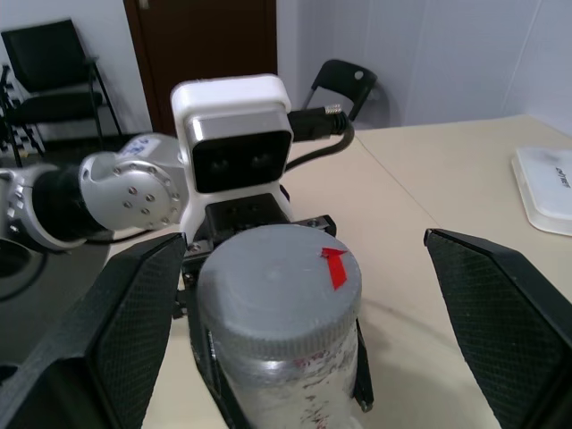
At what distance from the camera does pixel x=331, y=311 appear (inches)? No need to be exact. It's 3 in away.
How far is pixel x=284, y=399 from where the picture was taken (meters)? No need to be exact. It's 0.10 m away.
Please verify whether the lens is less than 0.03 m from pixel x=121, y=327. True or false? false
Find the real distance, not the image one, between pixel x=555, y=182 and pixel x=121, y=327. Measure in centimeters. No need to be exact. Approximately 60 cm.
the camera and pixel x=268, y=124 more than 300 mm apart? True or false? false
